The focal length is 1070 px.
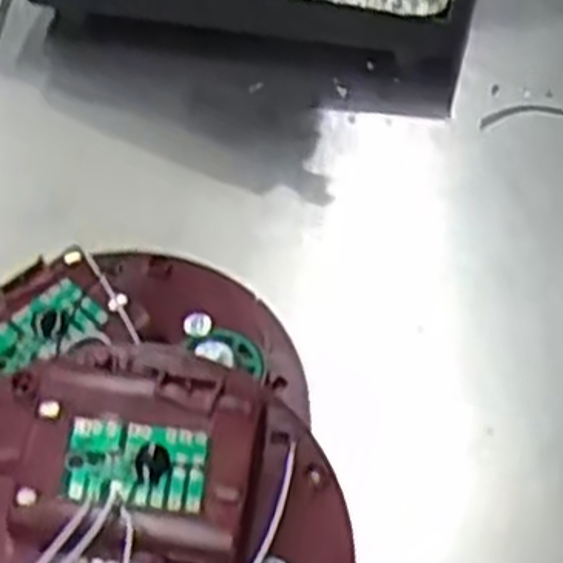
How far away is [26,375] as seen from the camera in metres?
0.309

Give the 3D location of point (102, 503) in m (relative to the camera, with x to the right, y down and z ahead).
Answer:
(-0.045, 0.056, 0.276)

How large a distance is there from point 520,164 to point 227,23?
12.3 centimetres

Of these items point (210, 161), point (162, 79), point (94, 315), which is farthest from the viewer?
point (210, 161)

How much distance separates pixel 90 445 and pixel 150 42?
0.202 m

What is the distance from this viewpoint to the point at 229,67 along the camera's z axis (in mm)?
433

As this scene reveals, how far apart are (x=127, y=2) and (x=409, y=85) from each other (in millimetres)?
111

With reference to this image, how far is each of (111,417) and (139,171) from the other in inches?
9.49

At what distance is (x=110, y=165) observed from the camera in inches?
20.08

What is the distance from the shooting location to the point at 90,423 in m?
0.283

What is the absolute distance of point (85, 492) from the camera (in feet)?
0.904

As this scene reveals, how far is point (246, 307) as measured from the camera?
340 millimetres

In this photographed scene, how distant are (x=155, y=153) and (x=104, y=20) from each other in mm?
88

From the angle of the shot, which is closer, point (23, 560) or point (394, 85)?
point (23, 560)

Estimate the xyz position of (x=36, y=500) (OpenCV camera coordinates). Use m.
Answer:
(-0.061, 0.055, 0.274)

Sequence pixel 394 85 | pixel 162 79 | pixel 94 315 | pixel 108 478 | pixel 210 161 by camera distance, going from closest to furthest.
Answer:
pixel 108 478
pixel 94 315
pixel 394 85
pixel 162 79
pixel 210 161

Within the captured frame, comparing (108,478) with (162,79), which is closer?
(108,478)

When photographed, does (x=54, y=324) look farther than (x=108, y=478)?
Yes

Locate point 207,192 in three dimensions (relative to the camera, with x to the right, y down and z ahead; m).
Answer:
(-0.035, -0.042, 0.513)

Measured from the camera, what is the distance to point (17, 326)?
1.065 ft

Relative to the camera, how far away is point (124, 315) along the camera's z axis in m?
0.323

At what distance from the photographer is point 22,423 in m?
0.298

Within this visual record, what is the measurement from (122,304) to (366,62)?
0.476 ft
